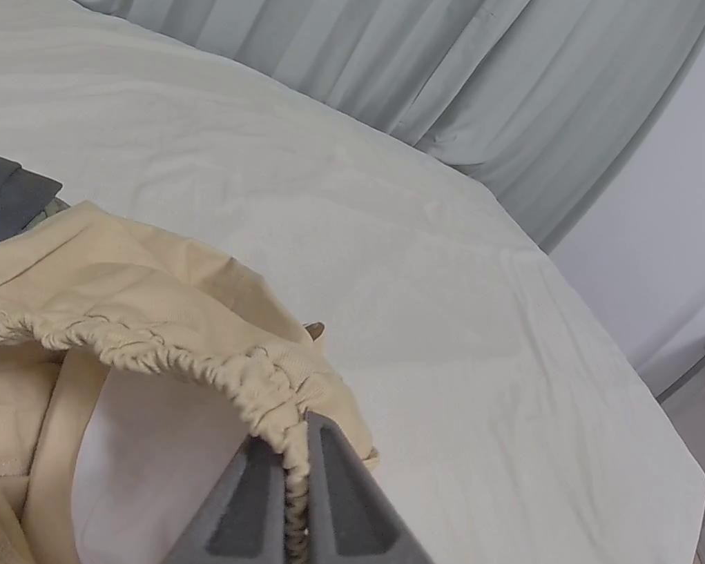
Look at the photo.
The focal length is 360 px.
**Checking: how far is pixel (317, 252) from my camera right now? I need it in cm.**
41.6 centimetres or so.

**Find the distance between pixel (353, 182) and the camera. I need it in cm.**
The camera is 65.2 centimetres from pixel (353, 182).

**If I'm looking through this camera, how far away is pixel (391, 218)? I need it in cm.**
Approximately 62.2 centimetres.

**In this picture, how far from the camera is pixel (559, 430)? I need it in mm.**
It's about 453 millimetres away.

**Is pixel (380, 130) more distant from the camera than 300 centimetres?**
No

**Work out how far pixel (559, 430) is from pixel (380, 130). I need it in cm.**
That's roughly 113.7 centimetres.

